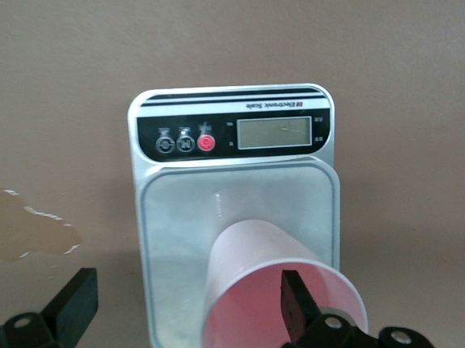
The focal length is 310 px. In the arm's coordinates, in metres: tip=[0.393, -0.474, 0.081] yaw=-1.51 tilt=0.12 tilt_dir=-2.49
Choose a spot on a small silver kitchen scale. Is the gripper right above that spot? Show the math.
Small silver kitchen scale: at (232, 135)
Going straight down, the gripper lands at: (189, 233)
Error right in the picture ≈ 0.033 m
Error up in the picture ≈ 0.065 m
Picture right, in the arm's axes = (cos(yaw), sin(yaw)) = (cos(-1.51), sin(-1.51)) = (0.061, -0.998)
Picture up, in the arm's axes = (-sin(yaw), cos(yaw)) = (0.998, 0.061)
Move = error right · picture right + error up · picture up = 0.033 · (0.061, -0.998) + 0.065 · (0.998, 0.061) = (0.067, -0.029) m
Goal = tip + move = (0.393, -0.474) + (0.067, -0.029) = (0.460, -0.503) m
Distance to move = √(0.067² + (-0.029)²) = 0.073 m
Lined up (within 0.02 m)? 0.073 ≥ 0.02, so no
